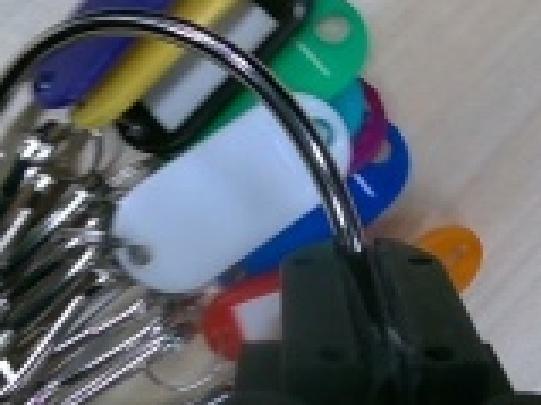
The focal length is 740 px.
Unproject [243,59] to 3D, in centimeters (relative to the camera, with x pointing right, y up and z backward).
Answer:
(-0.4, 2.1, -11.0)

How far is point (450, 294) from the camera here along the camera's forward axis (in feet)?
0.312

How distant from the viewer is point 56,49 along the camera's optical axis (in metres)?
0.140

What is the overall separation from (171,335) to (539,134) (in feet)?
0.293

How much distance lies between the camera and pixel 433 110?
0.512ft

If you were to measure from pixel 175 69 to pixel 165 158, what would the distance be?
17 mm

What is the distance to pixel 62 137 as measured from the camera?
14.5 cm

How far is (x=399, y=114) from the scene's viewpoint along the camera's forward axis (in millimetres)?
156

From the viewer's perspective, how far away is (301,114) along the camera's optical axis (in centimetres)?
11.1

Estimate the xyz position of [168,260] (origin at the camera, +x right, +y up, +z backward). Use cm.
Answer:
(-1.9, -1.1, -14.0)

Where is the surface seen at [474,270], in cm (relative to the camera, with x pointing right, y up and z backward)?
(4.4, -1.5, -15.7)

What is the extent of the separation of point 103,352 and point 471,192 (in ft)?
0.280

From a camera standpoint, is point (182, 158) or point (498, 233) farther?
point (498, 233)

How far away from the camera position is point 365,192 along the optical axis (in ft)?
0.490

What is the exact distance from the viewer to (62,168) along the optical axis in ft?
0.476

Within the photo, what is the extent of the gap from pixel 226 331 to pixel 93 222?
3.3 cm

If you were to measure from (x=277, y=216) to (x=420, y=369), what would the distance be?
5.5 cm

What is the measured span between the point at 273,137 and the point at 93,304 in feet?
0.164

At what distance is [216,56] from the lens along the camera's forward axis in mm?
111
